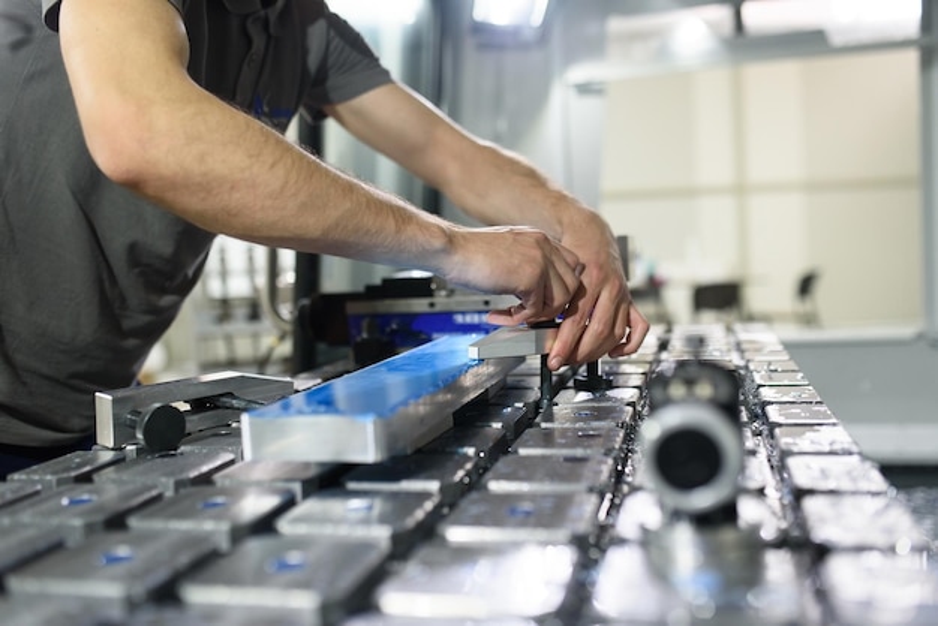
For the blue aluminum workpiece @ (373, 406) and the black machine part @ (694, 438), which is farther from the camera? the blue aluminum workpiece
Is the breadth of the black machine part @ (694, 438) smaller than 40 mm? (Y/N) N
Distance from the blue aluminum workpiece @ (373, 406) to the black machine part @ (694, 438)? around 27.4 cm
